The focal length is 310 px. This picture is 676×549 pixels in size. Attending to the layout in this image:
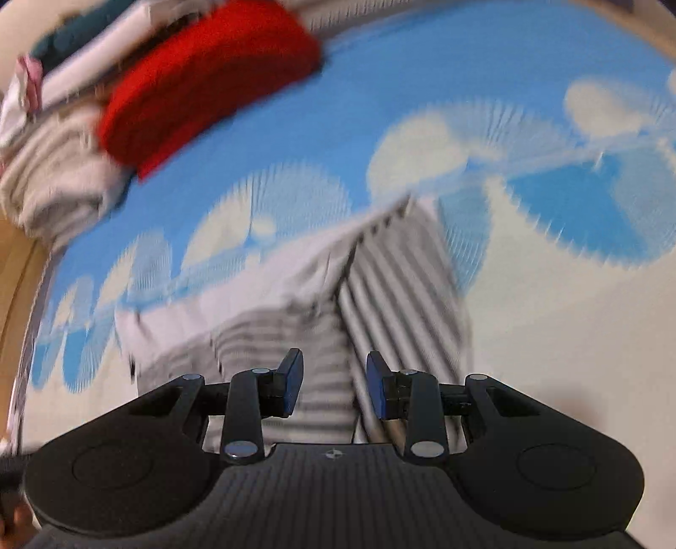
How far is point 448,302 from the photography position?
10.49 inches

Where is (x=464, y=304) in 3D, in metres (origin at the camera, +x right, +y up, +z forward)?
(0.114, -0.019, 0.259)

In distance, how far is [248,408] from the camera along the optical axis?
0.245 ft

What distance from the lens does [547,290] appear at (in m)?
0.231

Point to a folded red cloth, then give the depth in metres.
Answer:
[203,80], 0.538 metres

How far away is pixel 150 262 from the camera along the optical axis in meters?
0.503

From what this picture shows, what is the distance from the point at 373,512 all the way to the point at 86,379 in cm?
64.2

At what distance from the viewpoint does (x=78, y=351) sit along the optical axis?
50.2cm

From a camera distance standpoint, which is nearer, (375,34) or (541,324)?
(541,324)

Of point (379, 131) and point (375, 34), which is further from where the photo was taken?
point (375, 34)

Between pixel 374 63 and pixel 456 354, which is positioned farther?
pixel 374 63

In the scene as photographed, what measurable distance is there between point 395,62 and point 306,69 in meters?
0.205

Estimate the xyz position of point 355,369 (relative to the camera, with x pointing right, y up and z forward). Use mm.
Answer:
(19, -75, 270)

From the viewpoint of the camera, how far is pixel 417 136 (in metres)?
0.383

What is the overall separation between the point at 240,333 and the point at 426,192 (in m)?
0.261

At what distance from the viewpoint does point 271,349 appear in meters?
0.315

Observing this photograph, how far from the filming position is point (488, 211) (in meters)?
0.291

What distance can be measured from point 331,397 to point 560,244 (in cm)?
25.6
